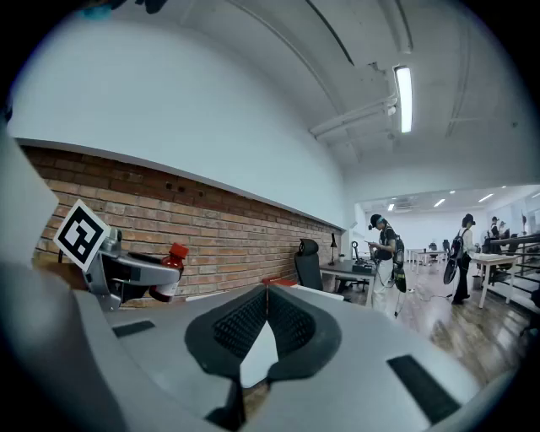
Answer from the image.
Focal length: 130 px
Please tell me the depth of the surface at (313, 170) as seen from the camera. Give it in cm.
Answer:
~156.2 centimetres
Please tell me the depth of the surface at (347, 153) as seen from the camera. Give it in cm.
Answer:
~240.6 centimetres
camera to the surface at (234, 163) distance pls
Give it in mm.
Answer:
~743 millimetres
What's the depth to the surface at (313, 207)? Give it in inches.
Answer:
~57.3 inches
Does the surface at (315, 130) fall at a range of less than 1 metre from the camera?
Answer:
no
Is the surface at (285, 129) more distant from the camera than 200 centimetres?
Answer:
no
